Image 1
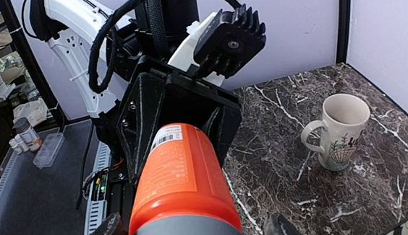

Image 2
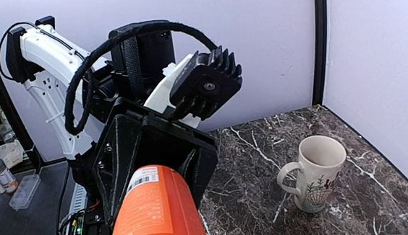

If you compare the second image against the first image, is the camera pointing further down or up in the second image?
up
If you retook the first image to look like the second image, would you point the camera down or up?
up
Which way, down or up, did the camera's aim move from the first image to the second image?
up
